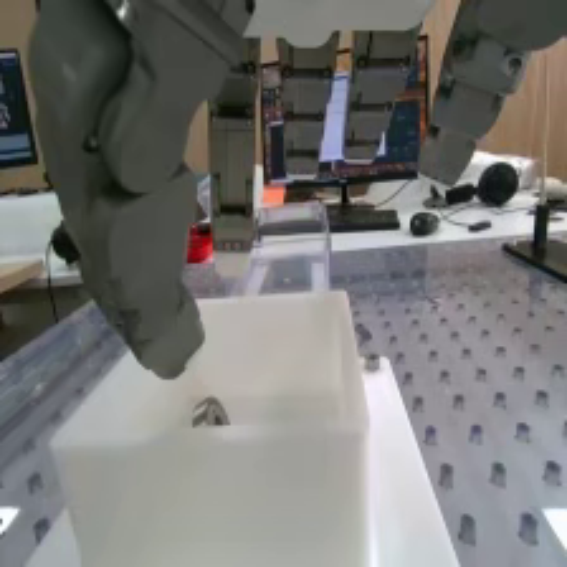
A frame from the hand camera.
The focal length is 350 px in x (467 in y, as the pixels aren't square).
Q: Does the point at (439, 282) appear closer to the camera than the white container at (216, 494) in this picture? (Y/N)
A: N
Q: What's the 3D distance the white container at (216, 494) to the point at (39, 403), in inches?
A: 8.1 inches
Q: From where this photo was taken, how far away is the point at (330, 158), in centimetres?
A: 109.9 centimetres
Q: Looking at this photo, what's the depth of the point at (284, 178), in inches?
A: 44.6 inches
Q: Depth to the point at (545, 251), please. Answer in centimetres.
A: 40.7 centimetres
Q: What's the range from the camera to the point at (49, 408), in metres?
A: 0.242 metres
